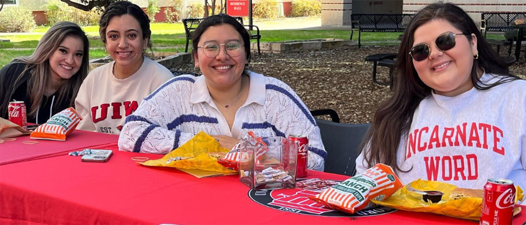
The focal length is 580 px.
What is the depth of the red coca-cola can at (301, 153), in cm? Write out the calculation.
Edge pixels: (295, 134), (305, 177)
True size: about 17.3 cm
Size in pixels = sqrt((305 - 295)^2 + (177 - 134)^2) = 44 px
Depth = focal length * true size / size in pixels = 580 * 17.3 / 44 = 228.0 cm
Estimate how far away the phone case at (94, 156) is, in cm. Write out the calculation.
Edge pixels: (81, 156), (111, 156)
True size: about 13.6 cm
Size in pixels = 111 - 81 = 30 px
Depth = focal length * true size / size in pixels = 580 * 13.6 / 30 = 262.9 cm
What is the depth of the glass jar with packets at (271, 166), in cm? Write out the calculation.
Edge pixels: (239, 163), (296, 163)
True size: about 21.6 cm
Size in pixels = 296 - 239 = 57 px
Depth = focal length * true size / size in pixels = 580 * 21.6 / 57 = 219.8 cm
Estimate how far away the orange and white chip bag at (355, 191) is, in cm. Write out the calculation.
Edge pixels: (323, 205), (393, 170)
True size: about 25.2 cm
Size in pixels = sqrt((393 - 323)^2 + (205 - 170)^2) = 78 px
Depth = focal length * true size / size in pixels = 580 * 25.2 / 78 = 187.4 cm
